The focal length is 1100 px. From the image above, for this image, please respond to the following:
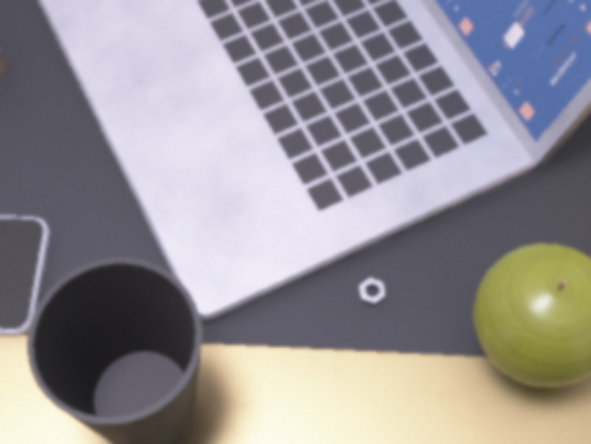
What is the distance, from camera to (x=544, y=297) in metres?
0.54

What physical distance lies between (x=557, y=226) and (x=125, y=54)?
0.28 meters

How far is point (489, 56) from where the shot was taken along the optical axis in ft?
2.14

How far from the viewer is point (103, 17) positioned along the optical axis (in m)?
0.69

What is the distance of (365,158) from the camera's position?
64.2cm

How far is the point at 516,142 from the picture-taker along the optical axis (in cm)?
64.5

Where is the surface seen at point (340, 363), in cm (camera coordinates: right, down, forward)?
(2.4, 7.7, 60.0)

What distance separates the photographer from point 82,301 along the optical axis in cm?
54.0

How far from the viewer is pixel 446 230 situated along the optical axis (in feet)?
2.08

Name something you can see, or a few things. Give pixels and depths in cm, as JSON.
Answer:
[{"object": "cup", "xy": [119, 350], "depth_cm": 59.3}]

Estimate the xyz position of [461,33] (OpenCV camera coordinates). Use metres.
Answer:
(0.100, -0.113, 0.668)

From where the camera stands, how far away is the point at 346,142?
64.7 centimetres
